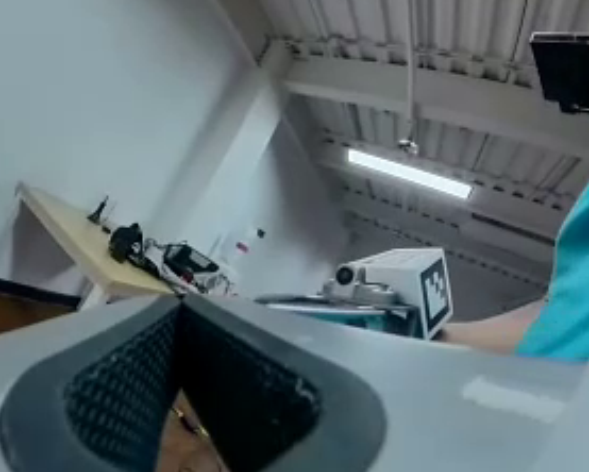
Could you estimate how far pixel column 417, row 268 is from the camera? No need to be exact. about 0.31 metres
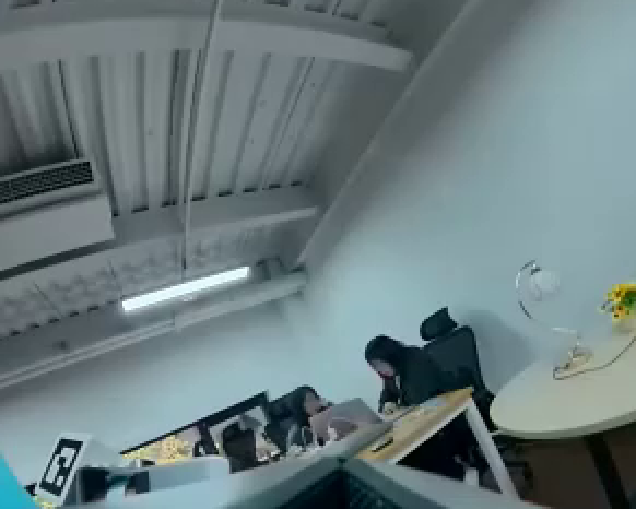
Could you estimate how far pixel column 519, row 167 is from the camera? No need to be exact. about 1.81 metres
